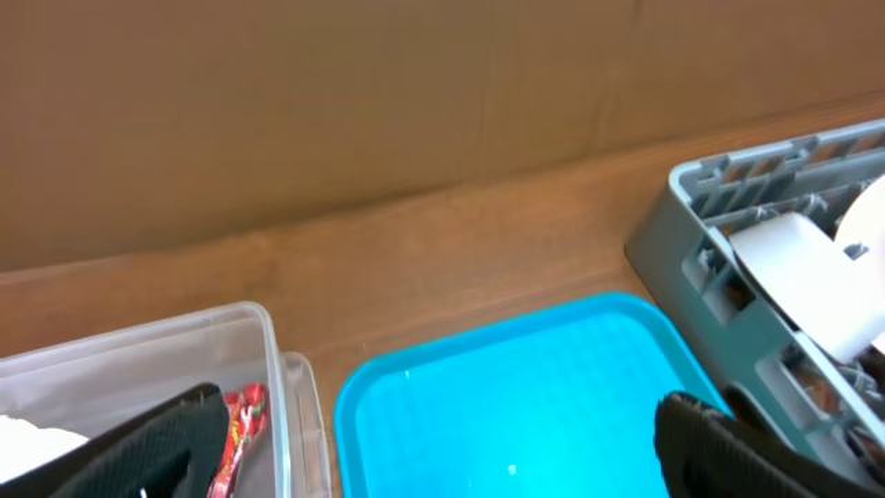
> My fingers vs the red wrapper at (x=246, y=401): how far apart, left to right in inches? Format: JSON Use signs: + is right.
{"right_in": -6}
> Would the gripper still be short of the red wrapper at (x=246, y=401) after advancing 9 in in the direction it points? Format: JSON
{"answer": false}
